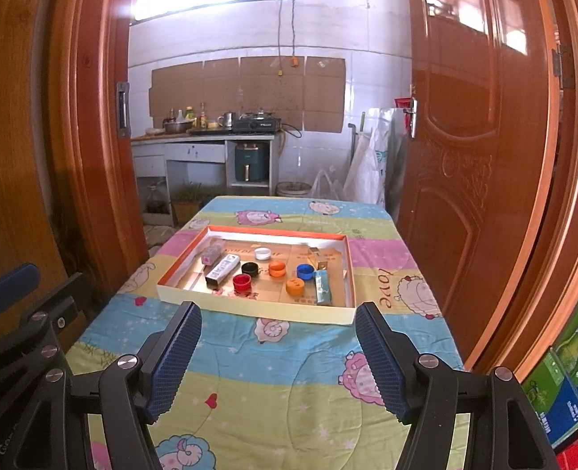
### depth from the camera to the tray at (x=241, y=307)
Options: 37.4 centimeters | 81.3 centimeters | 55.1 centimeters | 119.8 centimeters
37.4 centimeters

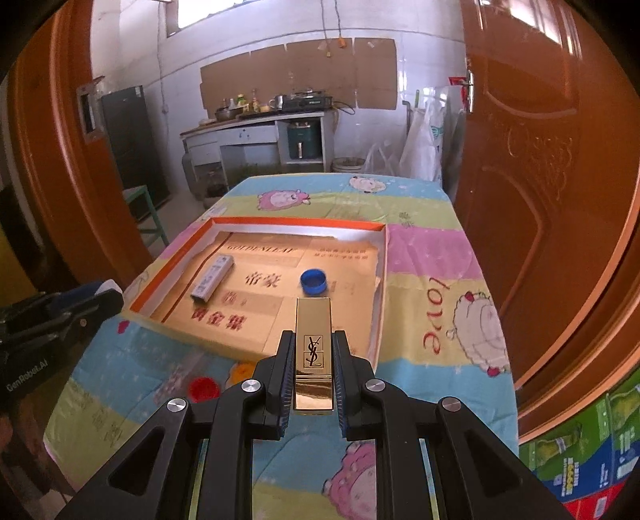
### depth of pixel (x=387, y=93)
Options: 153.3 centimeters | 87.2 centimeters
153.3 centimeters

